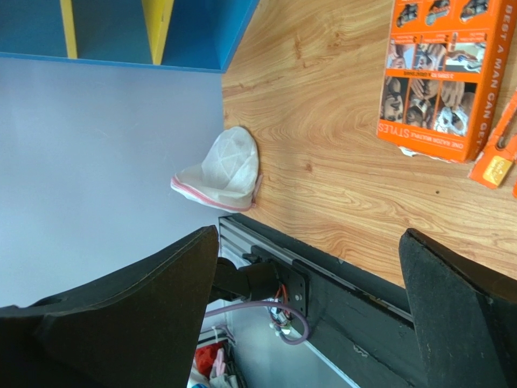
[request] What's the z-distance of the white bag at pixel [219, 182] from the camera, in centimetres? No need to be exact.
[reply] The depth is 65 centimetres.
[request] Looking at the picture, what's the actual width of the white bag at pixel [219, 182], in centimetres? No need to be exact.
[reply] I'd put it at 14 centimetres.
